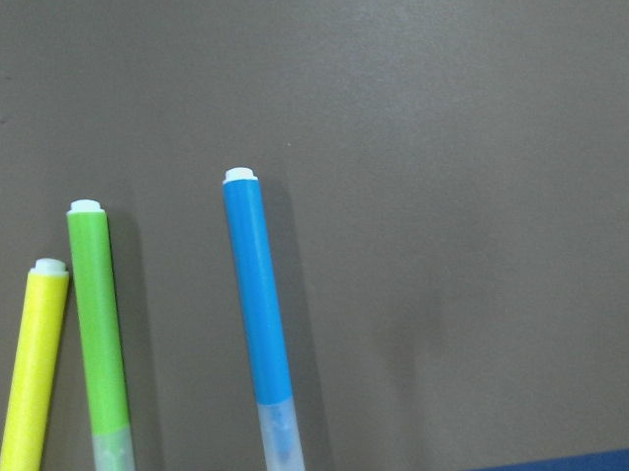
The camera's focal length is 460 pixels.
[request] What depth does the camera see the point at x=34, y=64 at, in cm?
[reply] 21.6cm
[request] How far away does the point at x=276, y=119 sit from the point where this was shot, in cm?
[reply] 20.7cm
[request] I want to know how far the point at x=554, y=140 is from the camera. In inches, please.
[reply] 7.8in
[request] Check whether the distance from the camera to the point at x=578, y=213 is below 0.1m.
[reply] Nope
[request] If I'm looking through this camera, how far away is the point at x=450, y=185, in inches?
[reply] 7.9in
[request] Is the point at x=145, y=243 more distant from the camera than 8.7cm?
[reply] Yep
